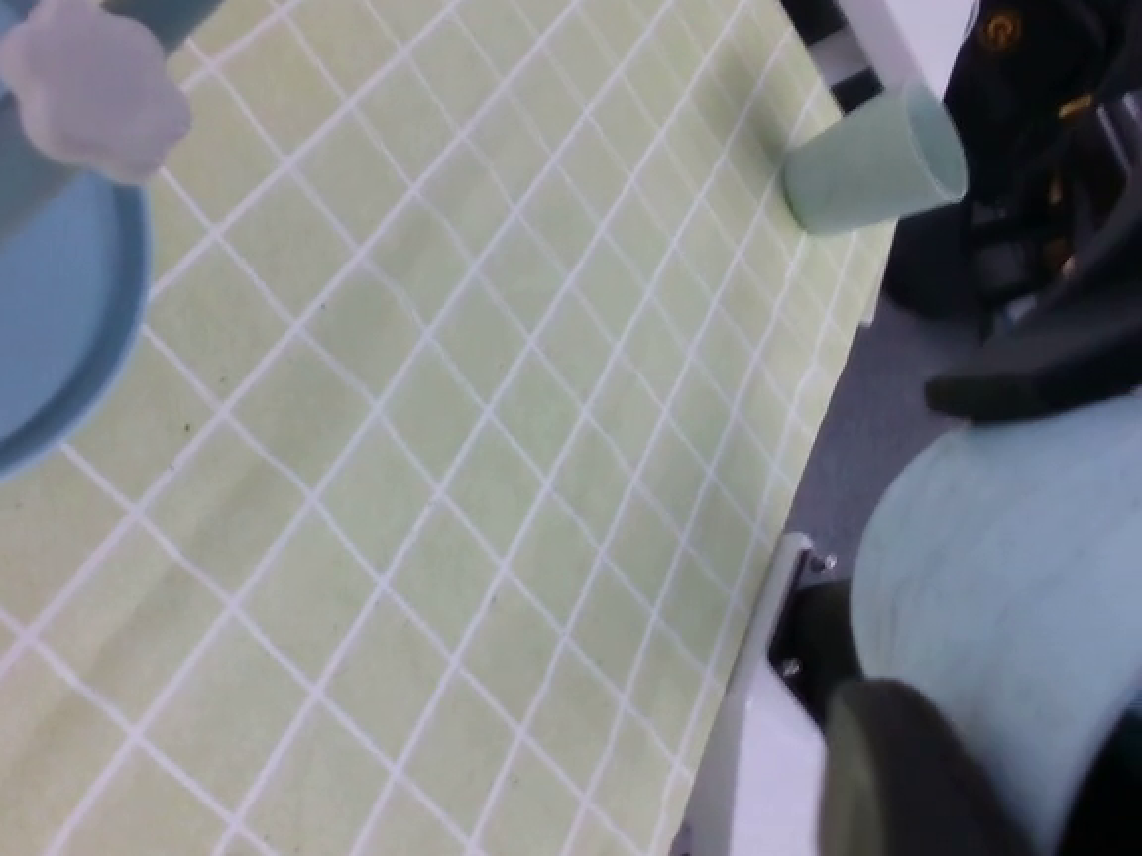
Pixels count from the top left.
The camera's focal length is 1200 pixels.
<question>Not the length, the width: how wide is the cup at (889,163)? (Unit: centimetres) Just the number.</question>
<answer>6.6</answer>
